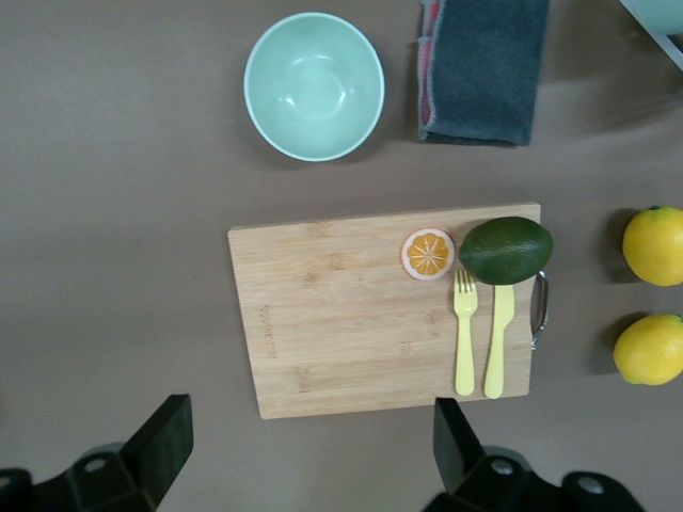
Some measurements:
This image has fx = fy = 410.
Tell me how far into the scene the spot at pixel (656, 82) sits, measured from the camera. Round it. Roughly 41 cm.
How far is the spot at pixel (565, 483) from me, looking through this camera? Round it. Roughly 10 cm.
How much distance lies between the spot at pixel (565, 483) and the spot at pixel (649, 366), point to point? Round it. Roughly 45 cm.
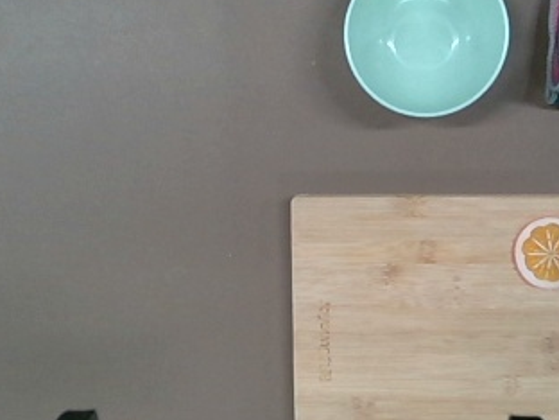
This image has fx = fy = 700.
Tell me how far into the scene the spot at pixel (335, 261) sits, measured from the camera. Round it. Roughly 57 cm.
How far is the spot at pixel (402, 404) from me, looking through this camera? Round it. Roughly 58 cm.
How much distance lies between the spot at pixel (285, 51) and the spot at pixel (206, 47), point to point? Round it. Roughly 6 cm.
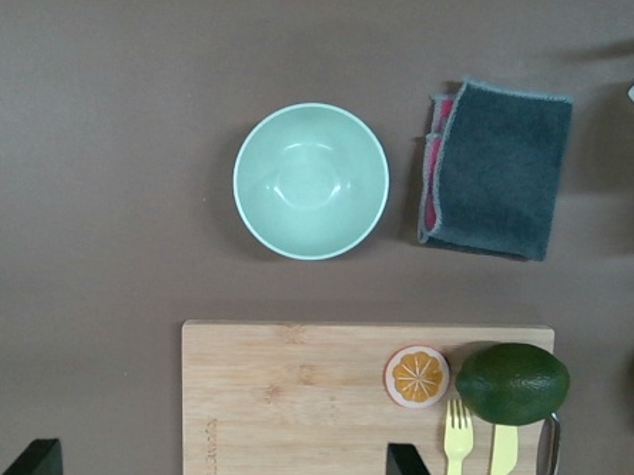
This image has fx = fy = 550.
Tell me how far into the scene the spot at pixel (210, 197) sits, measured from the camera. Round it. Roughly 47 cm.
How far is the spot at pixel (305, 177) from me, looking through this camera? Round it. Roughly 47 cm.
How much distance lies between the spot at pixel (573, 79) and the spot at pixel (10, 236), point to point? Round it. Roughly 50 cm.
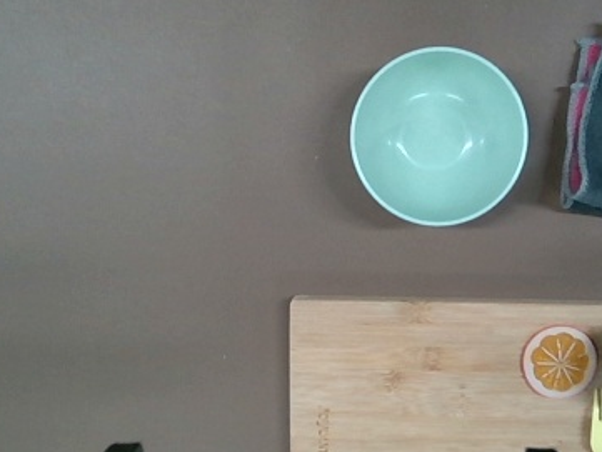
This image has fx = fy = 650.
Tell me how far into the scene the spot at pixel (417, 124) sits, measured from the camera. Round it. Roughly 46 cm.
How far is the spot at pixel (247, 437) from me, looking through this camera? Round it. Roughly 53 cm.
How much distance lies between the spot at pixel (417, 124) and the spot at pixel (35, 226), point to point? Round it. Roughly 31 cm.
